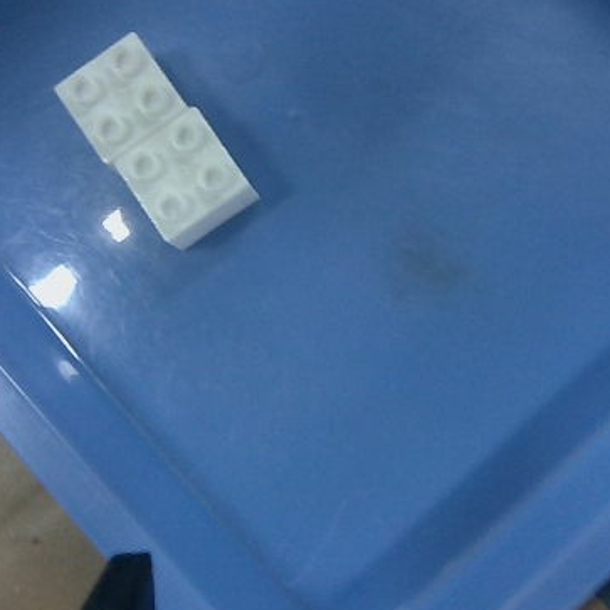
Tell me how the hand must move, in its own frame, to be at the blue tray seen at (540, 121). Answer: 5.7 cm to the right / 10.0 cm up / 10.7 cm forward
